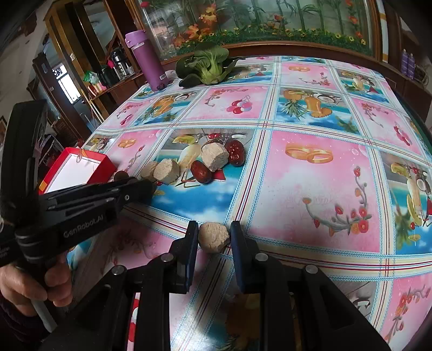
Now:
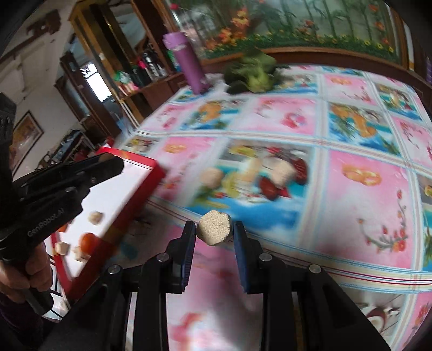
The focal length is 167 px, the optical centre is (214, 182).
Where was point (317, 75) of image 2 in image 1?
[275, 64]
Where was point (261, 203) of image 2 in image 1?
[194, 187]
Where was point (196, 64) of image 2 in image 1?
[155, 61]
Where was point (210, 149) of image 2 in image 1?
[157, 140]
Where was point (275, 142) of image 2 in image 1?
[217, 128]
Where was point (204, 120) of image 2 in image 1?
[156, 114]
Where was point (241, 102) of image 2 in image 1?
[193, 94]
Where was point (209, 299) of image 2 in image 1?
hidden
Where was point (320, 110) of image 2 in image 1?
[270, 95]
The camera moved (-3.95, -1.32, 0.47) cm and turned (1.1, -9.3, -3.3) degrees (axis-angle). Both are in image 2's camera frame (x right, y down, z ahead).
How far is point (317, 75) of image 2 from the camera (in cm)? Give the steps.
Match in image 1: (275, 64)
Lens distortion: too large to triangulate
Depth ~ 29.5 cm
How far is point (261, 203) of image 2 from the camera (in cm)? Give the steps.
Match in image 1: (194, 187)
Lens distortion: small
Without the rotation = (194, 187) rotated by (-1.1, 9.3, 3.3) degrees = (221, 190)
Parallax in x = 221 - 261 = -40 px
Pixels from centre = 221 - 214 = 7 px
Depth = (focal length * move right - pixels from centre * move ahead) / parallax = (167 * (-3.95) - 7 * 0.47) / (-40) = (-659.65 - 3.29) / (-40) = -662.94 / (-40) = 16.6 cm
